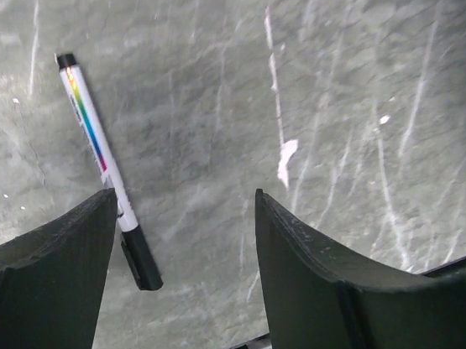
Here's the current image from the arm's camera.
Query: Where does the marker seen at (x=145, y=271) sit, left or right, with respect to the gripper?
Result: left
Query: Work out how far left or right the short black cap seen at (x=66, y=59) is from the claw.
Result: 6.4 cm left
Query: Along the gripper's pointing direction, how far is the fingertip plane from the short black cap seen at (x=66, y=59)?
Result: 7.6 cm
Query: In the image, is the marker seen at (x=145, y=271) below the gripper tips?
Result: yes
